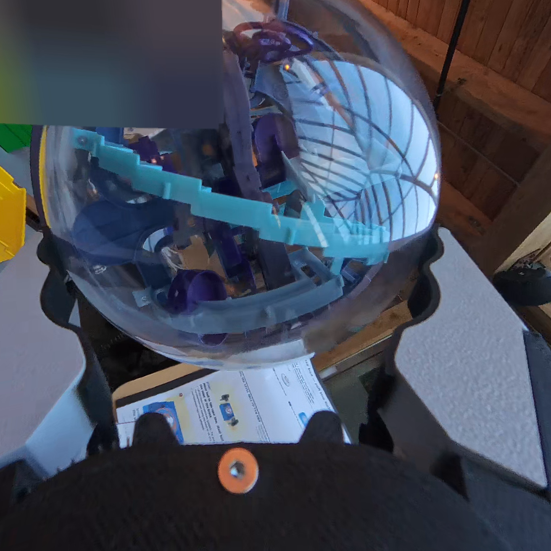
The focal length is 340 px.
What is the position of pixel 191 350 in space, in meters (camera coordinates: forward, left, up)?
(0.116, 0.029, -0.024)

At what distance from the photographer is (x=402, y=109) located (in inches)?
4.11

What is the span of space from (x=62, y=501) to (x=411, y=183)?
0.364 feet

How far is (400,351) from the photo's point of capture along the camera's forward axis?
7.8 centimetres

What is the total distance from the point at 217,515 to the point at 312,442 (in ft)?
0.06

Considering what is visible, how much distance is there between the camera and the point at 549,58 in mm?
2086

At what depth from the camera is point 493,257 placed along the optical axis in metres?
2.65

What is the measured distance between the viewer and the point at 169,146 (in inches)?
3.82

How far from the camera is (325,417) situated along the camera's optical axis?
0.215 ft

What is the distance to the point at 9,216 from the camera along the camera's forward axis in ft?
2.11

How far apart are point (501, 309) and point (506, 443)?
1.43 inches

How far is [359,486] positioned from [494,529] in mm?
19

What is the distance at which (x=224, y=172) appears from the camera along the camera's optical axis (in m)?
0.10

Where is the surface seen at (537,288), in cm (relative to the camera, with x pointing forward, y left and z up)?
(259.2, -181.5, -6.2)

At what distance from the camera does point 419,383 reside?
0.07 metres

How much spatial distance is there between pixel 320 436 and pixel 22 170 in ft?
3.41

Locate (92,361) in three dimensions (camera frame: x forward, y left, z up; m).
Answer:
(0.070, 0.039, -0.018)

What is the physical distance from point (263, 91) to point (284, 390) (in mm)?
688
